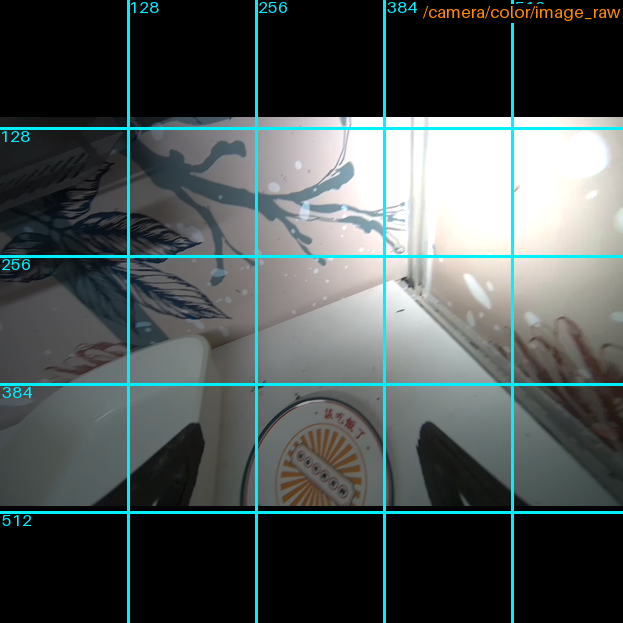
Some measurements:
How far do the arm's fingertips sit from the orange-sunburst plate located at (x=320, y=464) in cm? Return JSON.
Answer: {"value_cm": 22.7}
